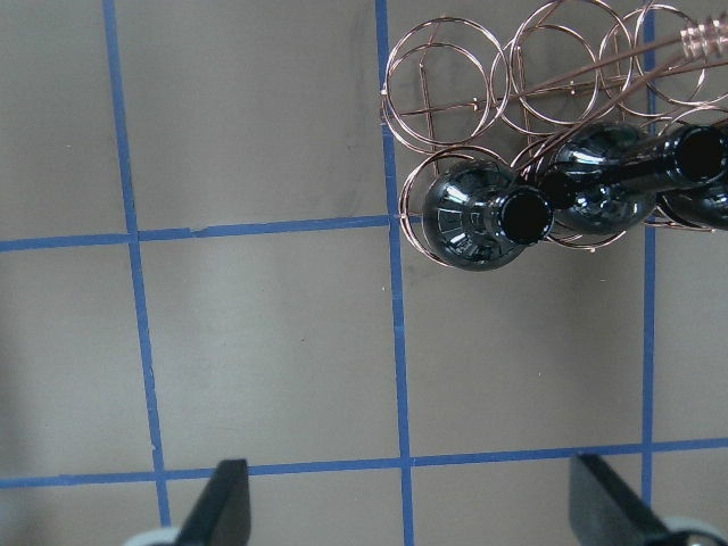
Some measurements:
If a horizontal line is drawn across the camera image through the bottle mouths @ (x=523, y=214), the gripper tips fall below it.
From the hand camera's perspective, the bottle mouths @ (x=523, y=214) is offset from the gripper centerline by 7.8 cm up.
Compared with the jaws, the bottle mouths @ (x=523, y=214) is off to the right.
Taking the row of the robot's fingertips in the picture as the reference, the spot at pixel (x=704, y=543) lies below it.
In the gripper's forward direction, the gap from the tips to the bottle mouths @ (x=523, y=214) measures 8.3 cm.
